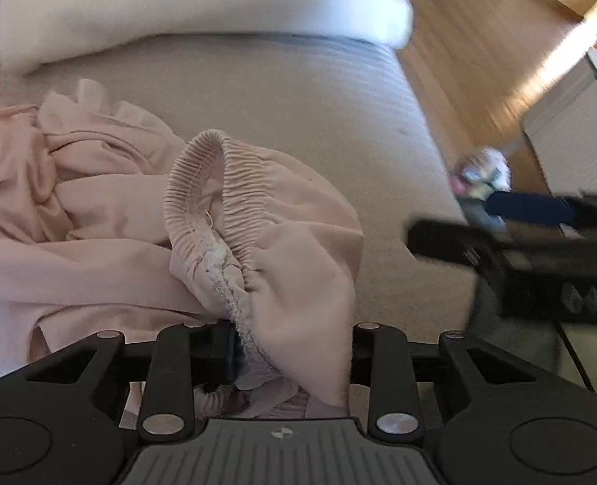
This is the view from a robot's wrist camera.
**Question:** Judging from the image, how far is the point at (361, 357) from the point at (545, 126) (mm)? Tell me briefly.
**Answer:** About 903 mm, straight-line.

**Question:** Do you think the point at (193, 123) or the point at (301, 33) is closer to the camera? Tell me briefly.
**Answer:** the point at (193, 123)

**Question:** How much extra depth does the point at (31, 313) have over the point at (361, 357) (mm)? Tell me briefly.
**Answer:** 29 mm farther.

